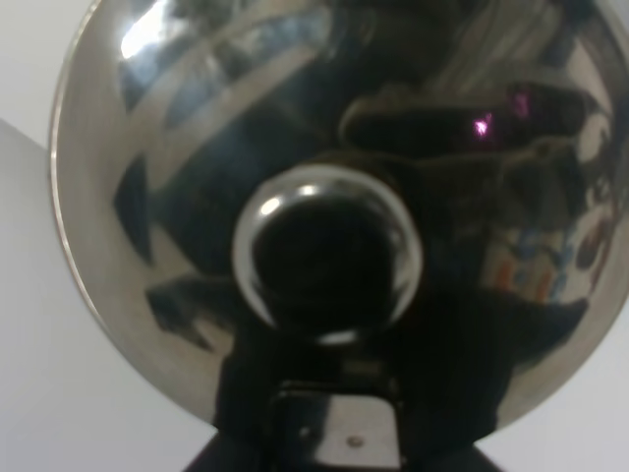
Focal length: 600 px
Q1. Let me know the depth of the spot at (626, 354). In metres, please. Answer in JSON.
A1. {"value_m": 0.281}

